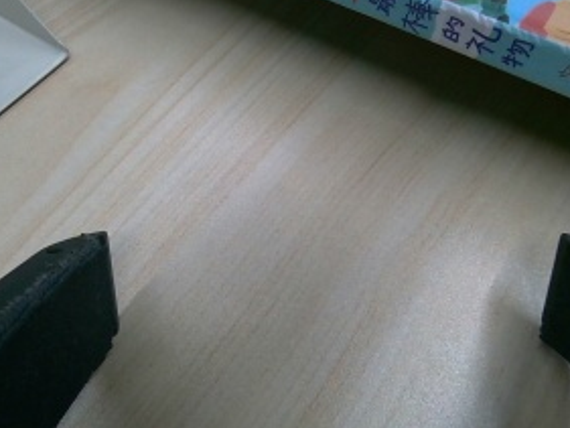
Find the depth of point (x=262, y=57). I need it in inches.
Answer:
5.3 inches from the camera.
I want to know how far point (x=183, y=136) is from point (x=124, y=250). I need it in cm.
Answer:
Around 3.5 centimetres, point to point.
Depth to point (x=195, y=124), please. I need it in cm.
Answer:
Somewhere near 12.2 centimetres.
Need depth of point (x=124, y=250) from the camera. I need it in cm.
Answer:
I'd say 10.5 centimetres.
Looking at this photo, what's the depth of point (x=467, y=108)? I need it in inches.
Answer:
About 4.9 inches.
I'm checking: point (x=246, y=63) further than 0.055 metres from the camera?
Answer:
Yes.
